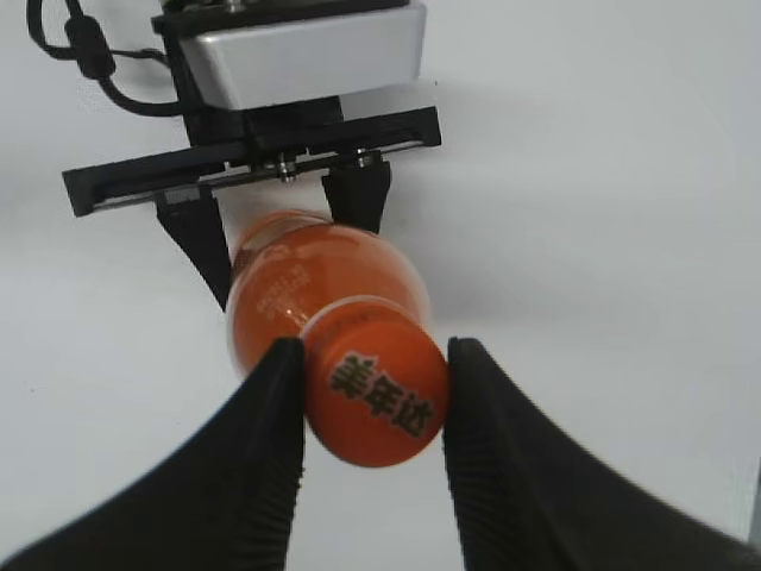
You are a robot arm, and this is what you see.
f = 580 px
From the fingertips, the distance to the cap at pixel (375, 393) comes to 1.5 centimeters.
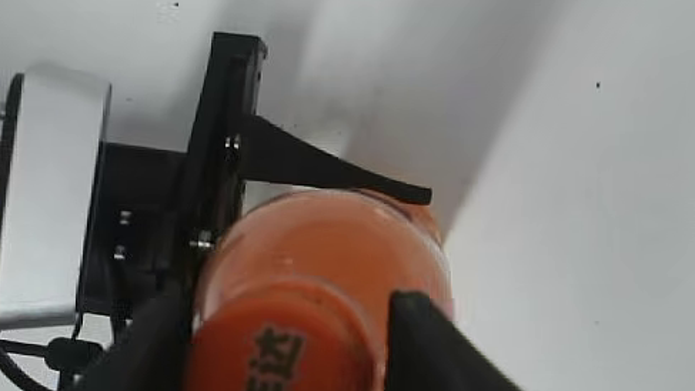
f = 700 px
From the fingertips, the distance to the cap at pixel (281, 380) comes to 1.5 centimeters.
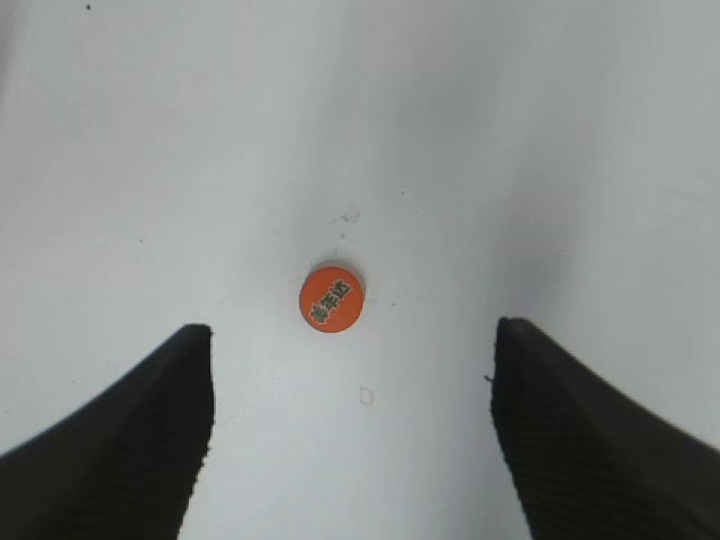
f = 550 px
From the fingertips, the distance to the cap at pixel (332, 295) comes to 11.8 centimeters.
